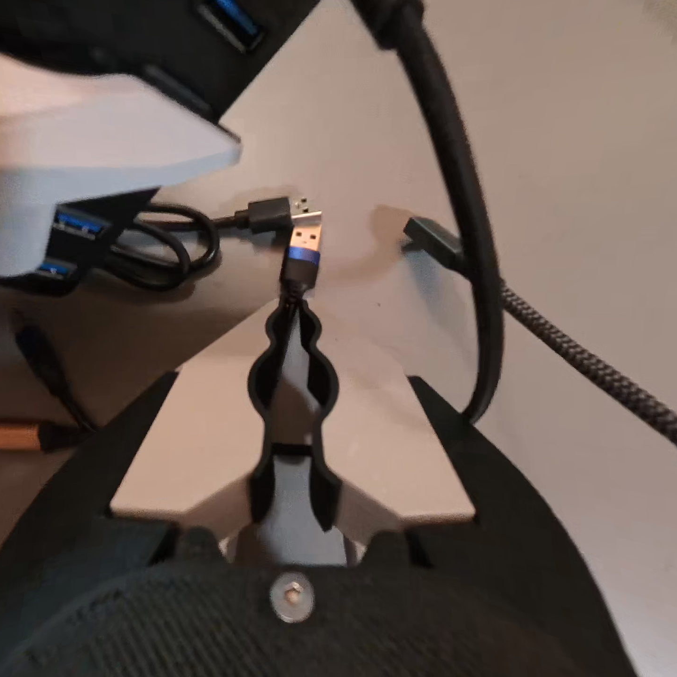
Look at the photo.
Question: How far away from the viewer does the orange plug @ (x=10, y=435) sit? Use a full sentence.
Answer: The camera sees the orange plug @ (x=10, y=435) at a depth of 11.7 cm.

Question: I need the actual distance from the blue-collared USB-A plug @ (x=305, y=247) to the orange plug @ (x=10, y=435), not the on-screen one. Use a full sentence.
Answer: As the crow flies, the blue-collared USB-A plug @ (x=305, y=247) to the orange plug @ (x=10, y=435) is 12.7 cm.

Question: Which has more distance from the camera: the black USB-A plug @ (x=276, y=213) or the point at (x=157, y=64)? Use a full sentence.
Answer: Between the black USB-A plug @ (x=276, y=213) and the point at (x=157, y=64), the one that lies farther from the camera is the black USB-A plug @ (x=276, y=213).

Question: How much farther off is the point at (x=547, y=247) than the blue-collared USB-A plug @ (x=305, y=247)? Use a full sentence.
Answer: The depth offset of the point at (x=547, y=247) relative to the blue-collared USB-A plug @ (x=305, y=247) is 3.2 cm.

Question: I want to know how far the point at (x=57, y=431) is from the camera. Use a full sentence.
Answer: The point at (x=57, y=431) lies at roughly 12.5 cm from the camera.

